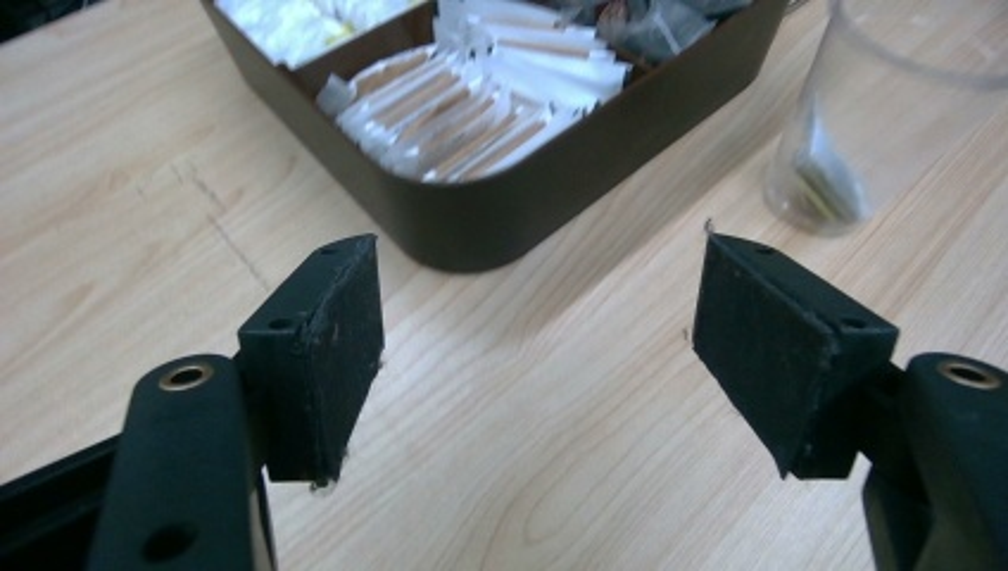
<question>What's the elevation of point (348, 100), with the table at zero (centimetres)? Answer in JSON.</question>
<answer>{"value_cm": 5.0}</answer>
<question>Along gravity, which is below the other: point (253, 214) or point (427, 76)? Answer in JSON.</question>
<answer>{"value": "point (253, 214)"}</answer>
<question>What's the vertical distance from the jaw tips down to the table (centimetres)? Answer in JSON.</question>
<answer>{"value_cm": 11.3}</answer>
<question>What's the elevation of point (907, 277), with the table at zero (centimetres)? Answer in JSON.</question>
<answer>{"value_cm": 0.0}</answer>
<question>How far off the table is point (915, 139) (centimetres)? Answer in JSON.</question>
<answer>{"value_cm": 6.4}</answer>
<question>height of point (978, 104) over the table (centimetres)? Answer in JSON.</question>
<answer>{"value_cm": 8.4}</answer>
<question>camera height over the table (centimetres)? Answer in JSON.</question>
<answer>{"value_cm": 20.3}</answer>
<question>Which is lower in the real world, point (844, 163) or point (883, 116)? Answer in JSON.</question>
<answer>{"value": "point (844, 163)"}</answer>
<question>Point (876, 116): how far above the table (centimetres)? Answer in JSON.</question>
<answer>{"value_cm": 7.1}</answer>
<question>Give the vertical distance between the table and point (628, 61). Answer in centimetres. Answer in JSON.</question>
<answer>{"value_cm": 5.2}</answer>
